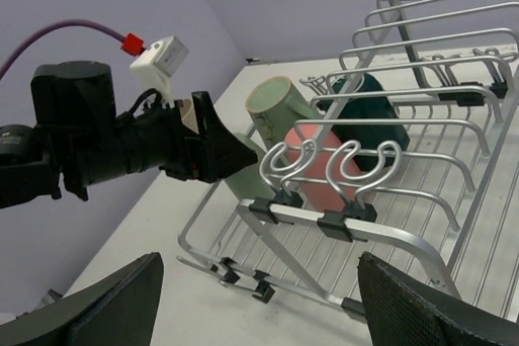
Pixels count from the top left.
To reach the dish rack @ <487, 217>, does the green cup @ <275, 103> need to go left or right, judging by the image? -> right
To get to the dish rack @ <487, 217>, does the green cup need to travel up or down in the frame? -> down
